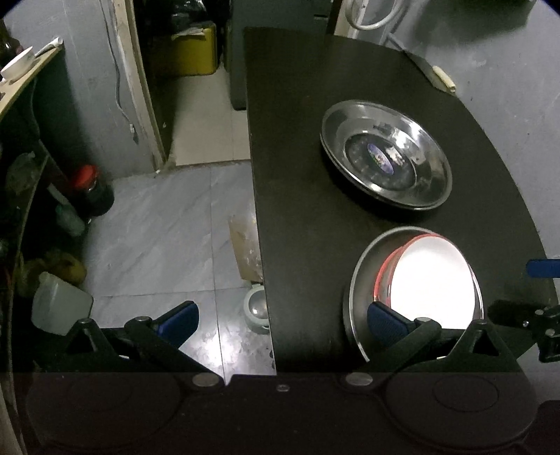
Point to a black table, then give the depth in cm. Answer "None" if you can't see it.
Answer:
column 298, row 217, 24.0 centimetres
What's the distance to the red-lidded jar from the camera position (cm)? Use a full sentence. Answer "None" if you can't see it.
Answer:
The distance between the lens and the red-lidded jar is 87.9 centimetres.
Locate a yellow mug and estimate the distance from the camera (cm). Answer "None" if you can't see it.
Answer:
None
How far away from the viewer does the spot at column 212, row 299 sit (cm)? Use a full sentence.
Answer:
The spot at column 212, row 299 has a depth from the camera of 91.7 centimetres.
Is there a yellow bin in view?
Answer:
yes
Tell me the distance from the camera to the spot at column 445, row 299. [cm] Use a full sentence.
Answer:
The spot at column 445, row 299 lies at roughly 15.7 centimetres from the camera.
